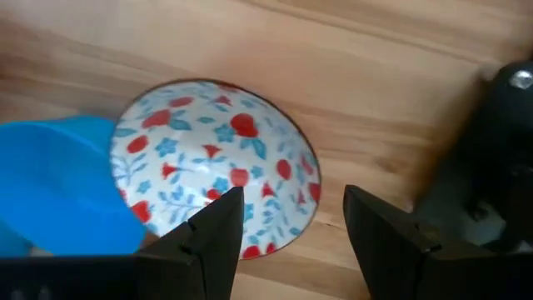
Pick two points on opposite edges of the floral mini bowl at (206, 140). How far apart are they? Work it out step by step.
Actual size ~ 12.3 cm
Opposite edges: (112, 138), (320, 193)
Size in pixels = sqrt((320 - 112)**2 + (193 - 138)**2) = 215 px
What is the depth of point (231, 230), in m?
0.08
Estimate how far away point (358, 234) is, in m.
0.09
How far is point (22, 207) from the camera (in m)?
0.22
